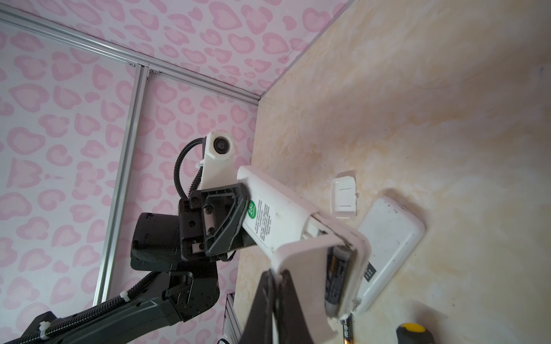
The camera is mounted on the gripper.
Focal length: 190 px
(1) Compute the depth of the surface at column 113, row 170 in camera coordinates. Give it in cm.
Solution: The surface at column 113, row 170 sits about 61.2 centimeters away.
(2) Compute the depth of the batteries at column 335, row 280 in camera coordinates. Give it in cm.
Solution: The batteries at column 335, row 280 sits about 9.6 centimeters away.
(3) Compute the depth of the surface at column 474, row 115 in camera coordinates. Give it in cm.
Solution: The surface at column 474, row 115 sits about 16.5 centimeters away.
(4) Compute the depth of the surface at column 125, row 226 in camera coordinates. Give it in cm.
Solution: The surface at column 125, row 226 sits about 62.2 centimeters away.
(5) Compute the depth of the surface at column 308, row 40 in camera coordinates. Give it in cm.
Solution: The surface at column 308, row 40 sits about 47.4 centimeters away.
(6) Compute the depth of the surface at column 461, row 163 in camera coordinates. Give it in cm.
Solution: The surface at column 461, row 163 sits about 16.9 centimeters away.
